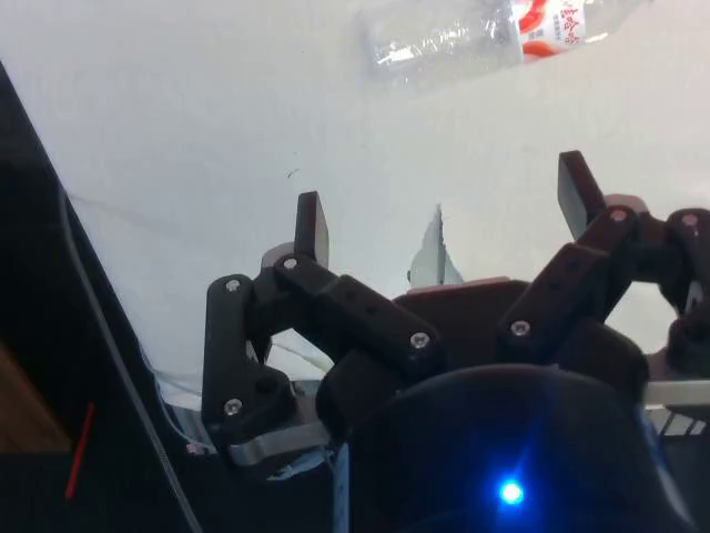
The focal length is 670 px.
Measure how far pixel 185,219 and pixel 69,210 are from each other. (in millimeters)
117 millimetres
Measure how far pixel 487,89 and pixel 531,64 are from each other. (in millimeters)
41 millimetres
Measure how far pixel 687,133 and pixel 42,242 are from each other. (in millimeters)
1002 millimetres
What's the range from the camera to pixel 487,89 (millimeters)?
596 millimetres
